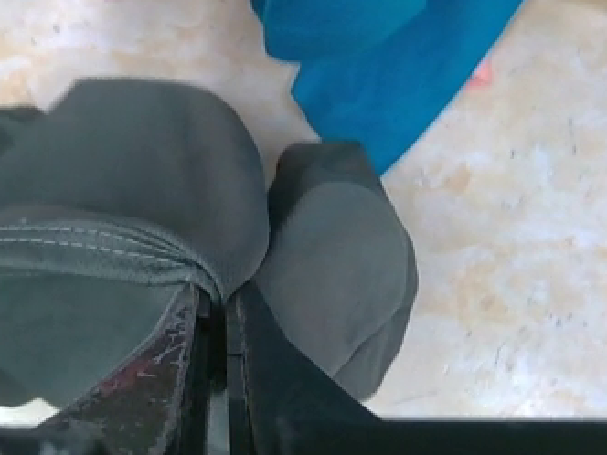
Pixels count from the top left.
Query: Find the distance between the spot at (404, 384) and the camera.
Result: 462 millimetres
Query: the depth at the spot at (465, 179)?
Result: 475 millimetres
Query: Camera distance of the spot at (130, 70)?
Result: 502 millimetres
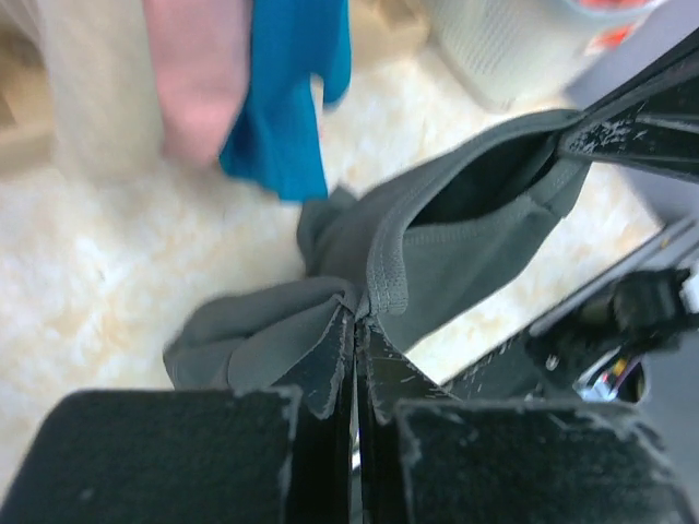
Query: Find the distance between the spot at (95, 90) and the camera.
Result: 212 millimetres
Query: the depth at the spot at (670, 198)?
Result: 700 millimetres
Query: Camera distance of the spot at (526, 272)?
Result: 569 millimetres
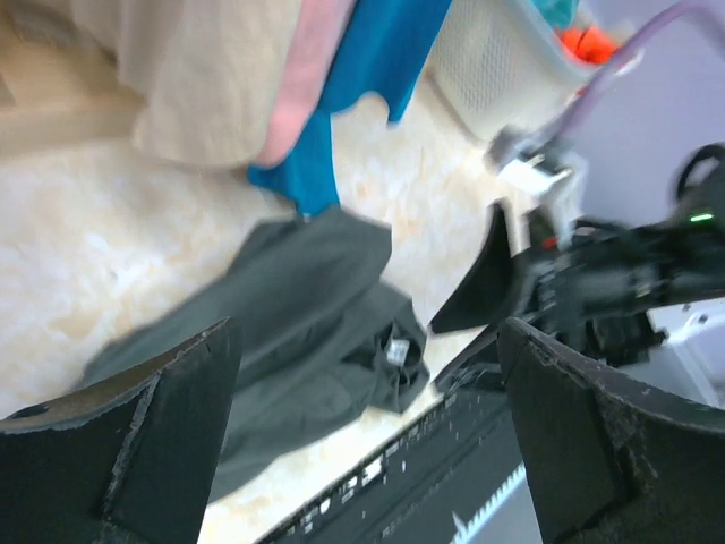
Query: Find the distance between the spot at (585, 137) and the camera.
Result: 814 millimetres
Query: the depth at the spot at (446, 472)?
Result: 491 millimetres
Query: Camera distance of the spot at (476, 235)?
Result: 655 millimetres
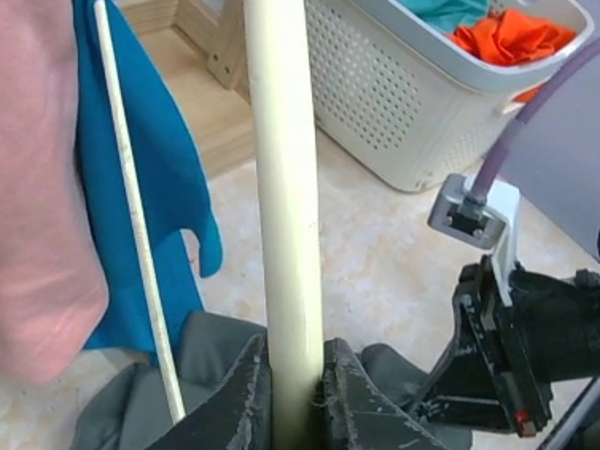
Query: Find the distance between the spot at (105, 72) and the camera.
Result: 245 millimetres
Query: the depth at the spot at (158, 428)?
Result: 446 millimetres
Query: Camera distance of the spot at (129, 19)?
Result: 747 millimetres
